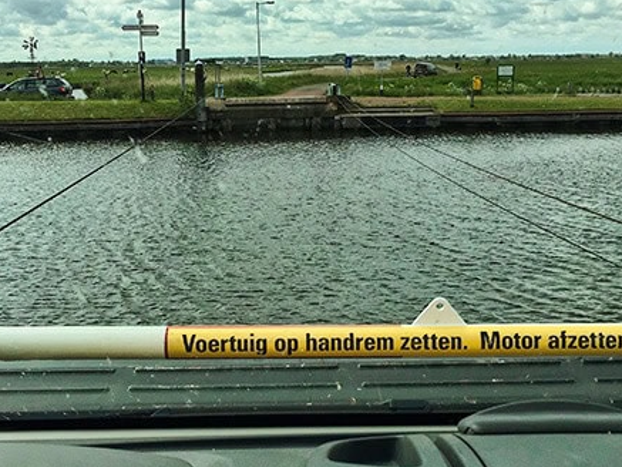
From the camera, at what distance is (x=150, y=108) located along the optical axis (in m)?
32.7

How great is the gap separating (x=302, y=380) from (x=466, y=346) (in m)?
0.49

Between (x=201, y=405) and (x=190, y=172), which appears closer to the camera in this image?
(x=201, y=405)

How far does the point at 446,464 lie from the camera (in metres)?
1.65

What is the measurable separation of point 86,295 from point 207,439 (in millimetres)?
6157

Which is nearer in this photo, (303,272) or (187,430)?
(187,430)

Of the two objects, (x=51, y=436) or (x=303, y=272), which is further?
(x=303, y=272)

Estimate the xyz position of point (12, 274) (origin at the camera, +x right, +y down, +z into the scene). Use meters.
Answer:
(-2.90, 0.39, 8.38)

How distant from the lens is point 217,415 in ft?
7.14

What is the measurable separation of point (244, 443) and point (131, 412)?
364 mm

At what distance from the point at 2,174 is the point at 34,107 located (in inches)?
622

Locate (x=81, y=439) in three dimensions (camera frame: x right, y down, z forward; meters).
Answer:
(-0.54, 0.49, 2.05)

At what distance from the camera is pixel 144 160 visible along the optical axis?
19363 mm

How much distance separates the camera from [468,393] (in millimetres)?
2342

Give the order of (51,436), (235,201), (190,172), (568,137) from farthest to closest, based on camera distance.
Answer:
(568,137), (190,172), (235,201), (51,436)

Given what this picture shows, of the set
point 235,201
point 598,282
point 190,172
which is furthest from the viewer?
point 190,172

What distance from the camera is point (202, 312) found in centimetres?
834

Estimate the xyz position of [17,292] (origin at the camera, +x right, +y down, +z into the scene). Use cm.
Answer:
(-263, 53, 773)

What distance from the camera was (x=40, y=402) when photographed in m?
2.27

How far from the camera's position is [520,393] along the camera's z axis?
7.77 ft

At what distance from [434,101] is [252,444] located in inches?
1316

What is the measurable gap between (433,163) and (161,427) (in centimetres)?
1649

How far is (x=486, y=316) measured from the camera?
26.2 ft
